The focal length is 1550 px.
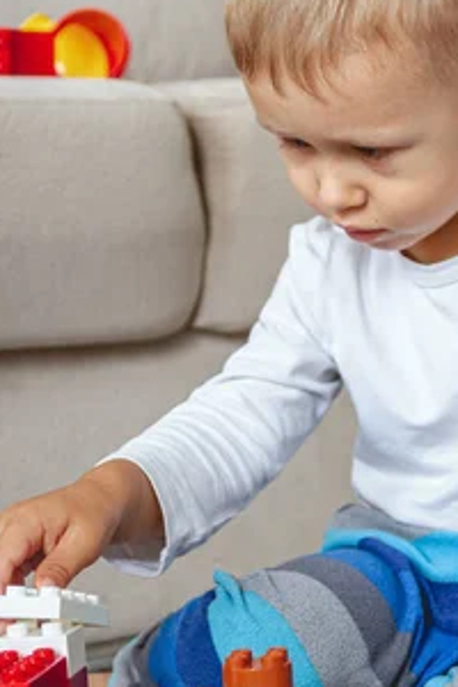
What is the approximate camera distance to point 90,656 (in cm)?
115

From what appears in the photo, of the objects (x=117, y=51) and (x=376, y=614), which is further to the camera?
(x=117, y=51)

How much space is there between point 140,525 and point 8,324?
0.80ft

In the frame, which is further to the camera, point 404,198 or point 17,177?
point 17,177

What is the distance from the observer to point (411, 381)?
0.95m

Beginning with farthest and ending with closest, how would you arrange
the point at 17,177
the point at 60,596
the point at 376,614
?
1. the point at 17,177
2. the point at 376,614
3. the point at 60,596

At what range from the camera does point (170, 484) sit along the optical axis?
0.91 m

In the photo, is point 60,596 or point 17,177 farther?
point 17,177

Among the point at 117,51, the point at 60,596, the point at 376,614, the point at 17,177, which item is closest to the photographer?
the point at 60,596

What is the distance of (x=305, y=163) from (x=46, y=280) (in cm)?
33

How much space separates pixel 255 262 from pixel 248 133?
10 cm

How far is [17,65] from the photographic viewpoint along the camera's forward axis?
134 centimetres

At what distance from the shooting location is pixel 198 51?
5.67 ft

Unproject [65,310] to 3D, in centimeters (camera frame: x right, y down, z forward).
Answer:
(-12, -2, 111)

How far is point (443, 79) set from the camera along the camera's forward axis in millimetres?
803

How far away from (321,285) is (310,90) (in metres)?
0.24

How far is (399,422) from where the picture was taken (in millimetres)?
961

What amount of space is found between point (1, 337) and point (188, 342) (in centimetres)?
18

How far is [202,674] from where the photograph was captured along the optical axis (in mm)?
887

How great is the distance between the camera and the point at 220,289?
1.20 metres

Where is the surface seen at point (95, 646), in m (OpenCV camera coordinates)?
(-0.10, 0.23, 1.17)

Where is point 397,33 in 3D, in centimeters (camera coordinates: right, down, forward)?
(8, -15, 78)

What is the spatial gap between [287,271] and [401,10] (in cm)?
28
